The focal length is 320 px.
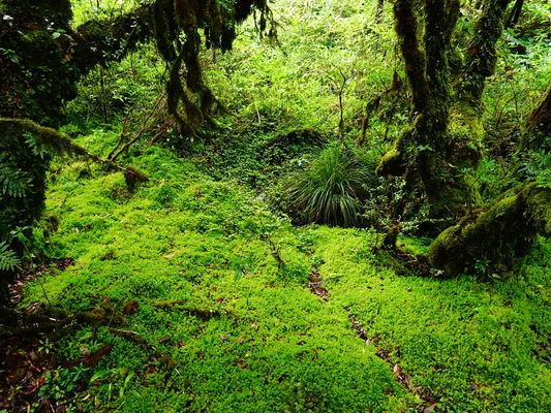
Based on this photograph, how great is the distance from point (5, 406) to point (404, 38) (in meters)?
5.70

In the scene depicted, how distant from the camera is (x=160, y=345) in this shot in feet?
10.9

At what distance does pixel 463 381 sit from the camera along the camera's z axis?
3.19 meters

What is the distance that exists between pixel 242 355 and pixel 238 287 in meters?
1.07

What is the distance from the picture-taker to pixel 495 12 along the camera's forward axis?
16.4ft

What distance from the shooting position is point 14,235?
2873 millimetres

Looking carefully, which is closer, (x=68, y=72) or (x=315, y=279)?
(x=68, y=72)

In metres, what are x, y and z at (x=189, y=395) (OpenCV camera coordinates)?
(-0.78, 1.72, 2.92)

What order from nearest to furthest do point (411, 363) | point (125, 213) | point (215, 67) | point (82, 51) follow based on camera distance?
point (411, 363) → point (82, 51) → point (125, 213) → point (215, 67)

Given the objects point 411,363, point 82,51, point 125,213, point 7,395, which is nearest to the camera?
point 7,395

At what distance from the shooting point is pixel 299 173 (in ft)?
23.3

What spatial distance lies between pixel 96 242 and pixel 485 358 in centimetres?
505

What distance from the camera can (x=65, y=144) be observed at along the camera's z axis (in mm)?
2302

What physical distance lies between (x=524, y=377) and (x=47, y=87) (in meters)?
5.57

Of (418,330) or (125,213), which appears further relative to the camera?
(125,213)

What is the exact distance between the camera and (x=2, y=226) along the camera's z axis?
2.74 meters

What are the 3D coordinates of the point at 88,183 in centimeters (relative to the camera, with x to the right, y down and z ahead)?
(-360, -45, 617)

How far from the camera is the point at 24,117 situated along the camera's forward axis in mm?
3035

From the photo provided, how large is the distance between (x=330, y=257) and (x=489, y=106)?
601 centimetres

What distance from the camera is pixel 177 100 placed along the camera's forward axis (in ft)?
15.7

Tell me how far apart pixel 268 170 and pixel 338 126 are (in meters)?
2.48

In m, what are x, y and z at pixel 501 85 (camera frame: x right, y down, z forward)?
(5.06, -2.71, 7.33)

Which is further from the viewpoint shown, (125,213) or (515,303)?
(125,213)
